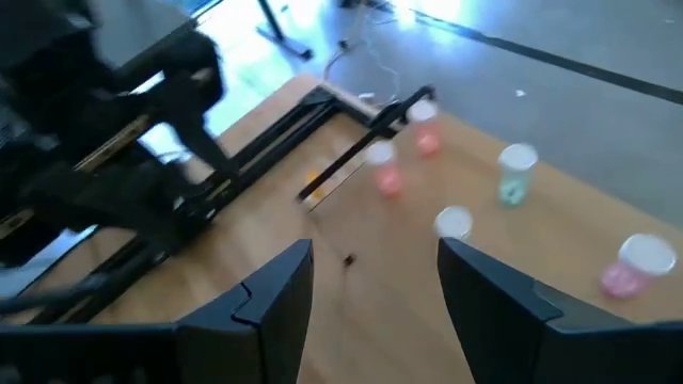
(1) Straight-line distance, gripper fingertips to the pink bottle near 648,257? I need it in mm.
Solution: 211 millimeters
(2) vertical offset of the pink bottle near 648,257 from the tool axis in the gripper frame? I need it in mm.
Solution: 59 millimeters down
